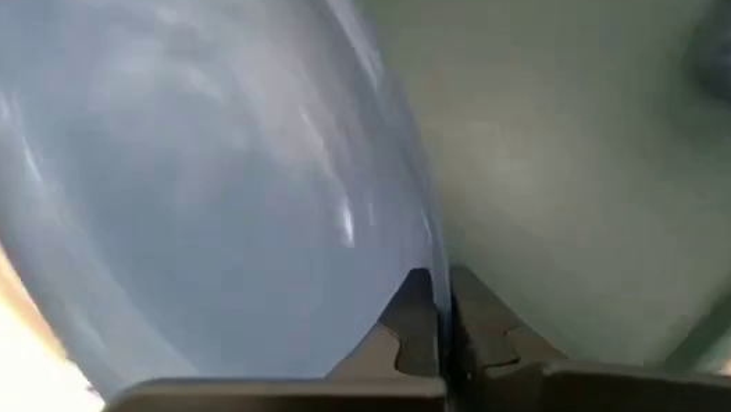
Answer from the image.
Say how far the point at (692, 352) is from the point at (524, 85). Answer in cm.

Around 16.4 cm, point to point.

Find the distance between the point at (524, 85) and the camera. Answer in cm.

Looks like 26.2 cm.

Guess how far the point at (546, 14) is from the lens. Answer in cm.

About 26.6 cm.

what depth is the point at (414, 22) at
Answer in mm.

Its depth is about 294 mm.

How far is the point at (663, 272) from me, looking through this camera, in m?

Roughly 0.219 m.

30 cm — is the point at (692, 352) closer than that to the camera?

yes

